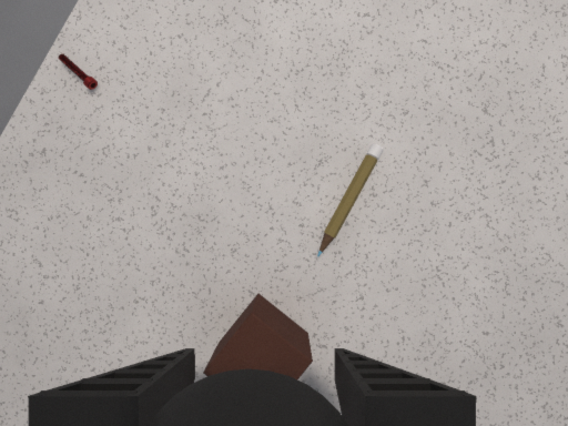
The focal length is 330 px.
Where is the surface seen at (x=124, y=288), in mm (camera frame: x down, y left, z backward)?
(63, 131, -271)

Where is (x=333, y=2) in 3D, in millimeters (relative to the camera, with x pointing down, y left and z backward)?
(-170, -40, -266)

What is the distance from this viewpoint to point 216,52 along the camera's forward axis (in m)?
0.268

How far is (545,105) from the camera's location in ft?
0.869

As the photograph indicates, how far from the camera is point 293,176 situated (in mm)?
268

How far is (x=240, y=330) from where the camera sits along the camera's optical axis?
218mm

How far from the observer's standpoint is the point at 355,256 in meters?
0.269

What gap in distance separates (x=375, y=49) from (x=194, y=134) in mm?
162

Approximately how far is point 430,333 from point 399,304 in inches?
1.36

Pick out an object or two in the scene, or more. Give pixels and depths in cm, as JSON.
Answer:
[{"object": "pencil", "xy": [351, 195], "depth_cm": 25.8}, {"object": "bolt", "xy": [79, 72], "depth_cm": 26.2}, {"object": "cube", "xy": [262, 343], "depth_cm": 21.8}]

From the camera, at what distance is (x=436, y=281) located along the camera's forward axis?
10.55 inches

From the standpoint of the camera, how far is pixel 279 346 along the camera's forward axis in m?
0.218

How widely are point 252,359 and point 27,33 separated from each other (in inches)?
23.23

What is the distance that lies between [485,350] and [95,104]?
1.233 feet

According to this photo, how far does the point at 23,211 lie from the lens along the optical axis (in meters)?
0.271
